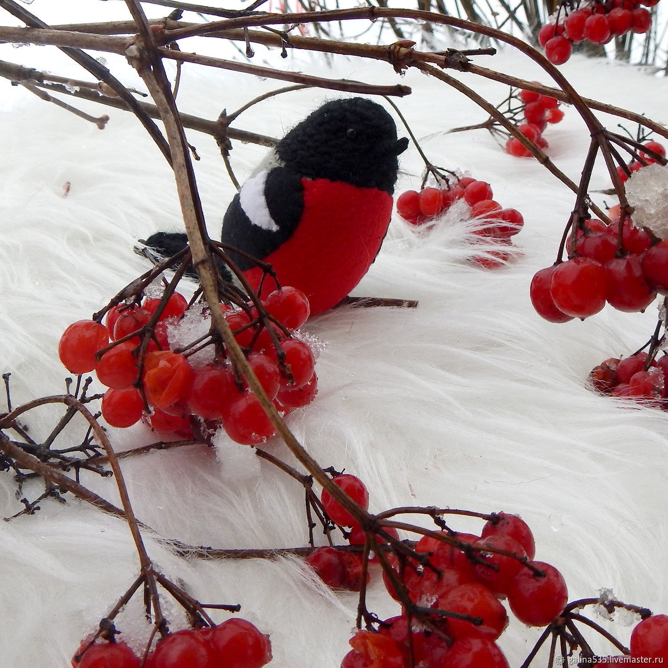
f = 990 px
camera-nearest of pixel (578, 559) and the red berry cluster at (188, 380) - The red berry cluster at (188, 380)
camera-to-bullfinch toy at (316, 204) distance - 264 millimetres
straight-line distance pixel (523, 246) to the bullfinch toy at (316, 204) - 103 millimetres
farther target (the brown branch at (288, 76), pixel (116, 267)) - Pixel (116, 267)
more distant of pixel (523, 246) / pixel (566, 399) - Pixel (523, 246)
